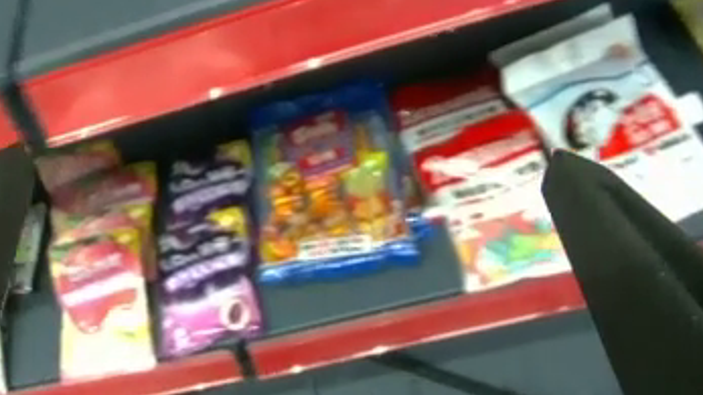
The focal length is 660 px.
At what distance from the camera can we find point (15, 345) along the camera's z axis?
72.0 centimetres

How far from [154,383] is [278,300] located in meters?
0.164

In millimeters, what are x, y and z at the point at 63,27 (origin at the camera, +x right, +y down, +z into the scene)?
(-160, -95, 356)

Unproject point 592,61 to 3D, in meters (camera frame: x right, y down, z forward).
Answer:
(0.238, -0.136, 0.723)

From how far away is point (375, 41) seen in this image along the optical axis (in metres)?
0.346

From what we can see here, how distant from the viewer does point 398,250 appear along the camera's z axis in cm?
67.4

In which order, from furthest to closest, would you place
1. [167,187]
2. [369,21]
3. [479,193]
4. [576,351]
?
[576,351], [167,187], [479,193], [369,21]

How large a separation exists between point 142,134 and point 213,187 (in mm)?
124

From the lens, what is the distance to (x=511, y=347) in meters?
1.021

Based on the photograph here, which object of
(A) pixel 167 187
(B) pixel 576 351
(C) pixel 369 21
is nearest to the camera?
(C) pixel 369 21

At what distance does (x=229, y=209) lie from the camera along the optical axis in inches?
29.01

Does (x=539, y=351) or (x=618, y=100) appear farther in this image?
(x=539, y=351)

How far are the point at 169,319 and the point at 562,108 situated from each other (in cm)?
45.3

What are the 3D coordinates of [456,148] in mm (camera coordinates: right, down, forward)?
(104, -48, 705)

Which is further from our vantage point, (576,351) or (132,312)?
(576,351)

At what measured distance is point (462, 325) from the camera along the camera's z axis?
0.680 meters

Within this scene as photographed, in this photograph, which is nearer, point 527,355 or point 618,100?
point 618,100

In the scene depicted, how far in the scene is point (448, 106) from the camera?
0.756m

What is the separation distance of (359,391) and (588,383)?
12.39 inches

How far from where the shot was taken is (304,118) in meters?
0.764

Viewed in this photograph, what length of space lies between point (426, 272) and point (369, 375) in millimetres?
400

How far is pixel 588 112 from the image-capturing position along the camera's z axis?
0.696 meters

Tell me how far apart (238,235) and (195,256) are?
0.174 feet
